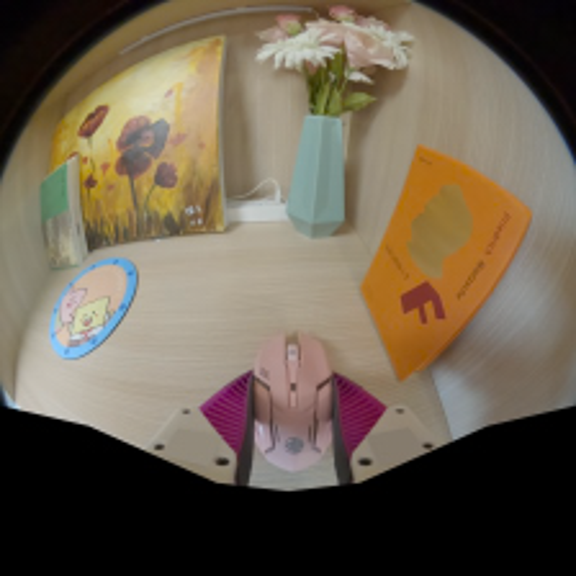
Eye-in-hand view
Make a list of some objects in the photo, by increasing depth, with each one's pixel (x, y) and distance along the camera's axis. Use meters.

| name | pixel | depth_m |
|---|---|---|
| orange book | [453, 232] | 0.126 |
| teal vase | [317, 186] | 0.292 |
| white power strip | [237, 209] | 0.388 |

